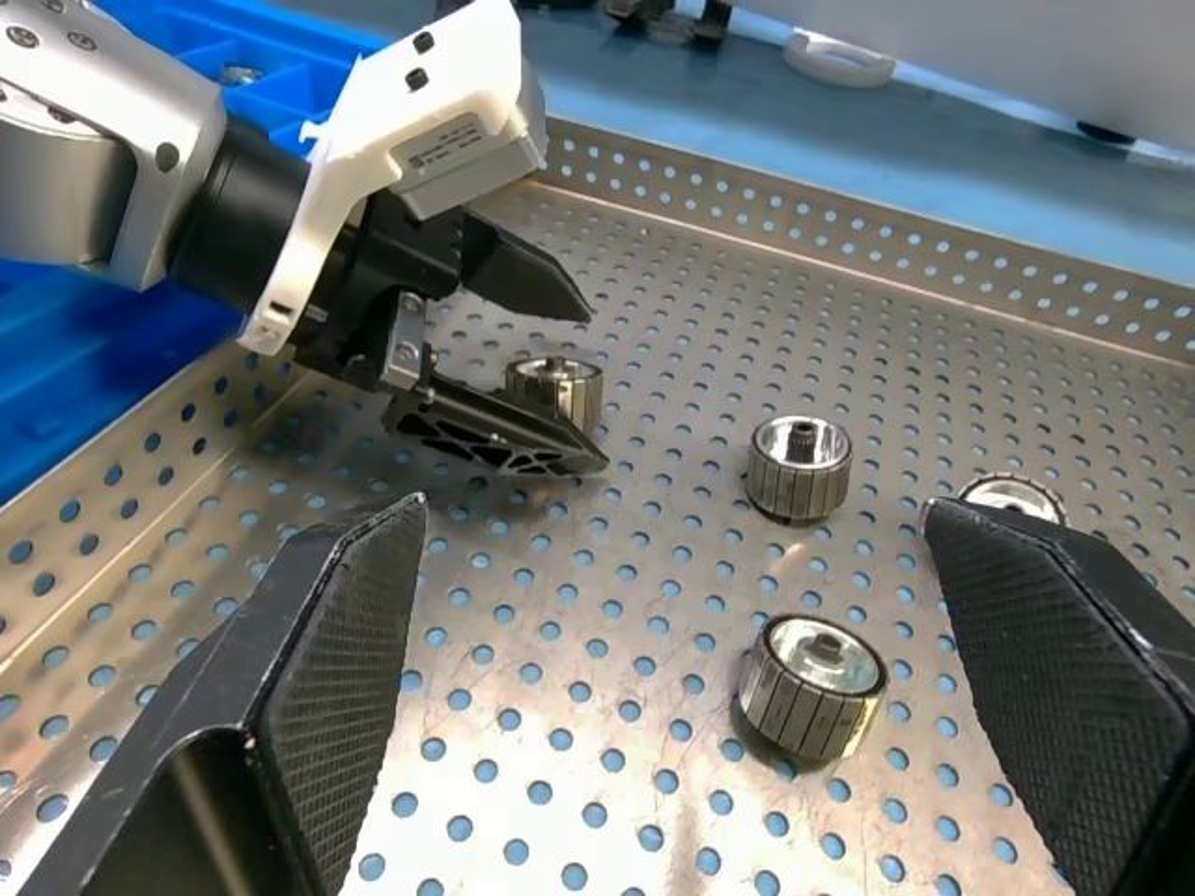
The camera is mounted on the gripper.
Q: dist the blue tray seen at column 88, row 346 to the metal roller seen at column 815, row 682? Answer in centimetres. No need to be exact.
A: 24 centimetres
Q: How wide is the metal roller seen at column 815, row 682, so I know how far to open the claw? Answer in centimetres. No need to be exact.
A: Maybe 4 centimetres.
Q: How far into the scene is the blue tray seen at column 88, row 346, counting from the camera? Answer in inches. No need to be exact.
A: It's 9 inches away.
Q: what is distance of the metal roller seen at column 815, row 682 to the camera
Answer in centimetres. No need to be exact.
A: Maybe 19 centimetres.
